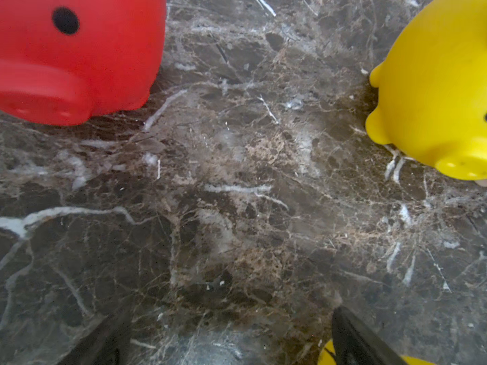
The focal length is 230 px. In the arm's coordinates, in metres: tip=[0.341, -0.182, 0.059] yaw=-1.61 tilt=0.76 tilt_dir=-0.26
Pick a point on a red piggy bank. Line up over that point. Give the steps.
Red piggy bank: pixel (56, 52)
Going straight down, the gripper lands at: (213, 300)
Gap right in the picture ≈ -0.069 m
Gap up in the picture ≈ 0.090 m
Picture right, in the arm's axes = (cos(yaw), sin(yaw)) = (cos(-1.61), sin(-1.61)) = (-0.039, -0.999)
Picture up, in the arm's axes = (-sin(yaw), cos(yaw)) = (0.999, -0.039)
Move = gap right × picture right + gap up × picture up = -0.069 × (-0.039, -0.999) + 0.090 × (0.999, -0.039) = (0.093, 0.065) m
New position = tip + move = (0.341, -0.182) + (0.093, 0.065) = (0.434, -0.117) m
Distance to move = √(0.093² + 0.065²) = 0.113 m
Already lined up (within 0.02 m)? 0.113 ≥ 0.02, so no
